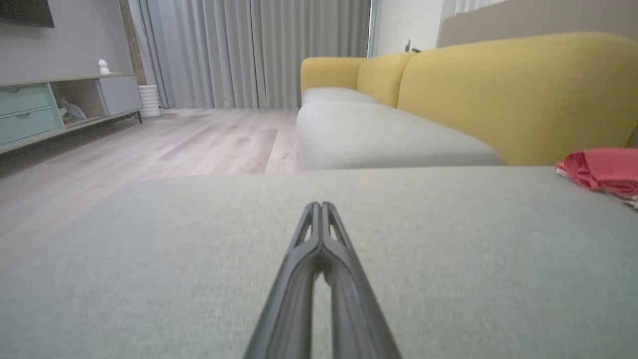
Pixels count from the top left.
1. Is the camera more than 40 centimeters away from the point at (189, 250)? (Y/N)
N
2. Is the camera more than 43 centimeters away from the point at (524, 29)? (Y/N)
Y
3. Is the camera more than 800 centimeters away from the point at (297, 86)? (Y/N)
N
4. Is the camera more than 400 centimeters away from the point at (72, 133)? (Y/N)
N
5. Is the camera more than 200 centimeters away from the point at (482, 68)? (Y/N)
N
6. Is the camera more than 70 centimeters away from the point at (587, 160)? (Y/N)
N
